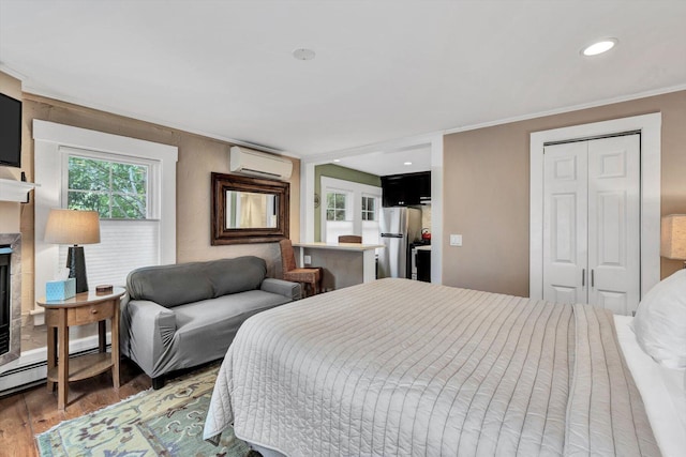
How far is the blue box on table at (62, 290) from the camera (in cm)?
212.3
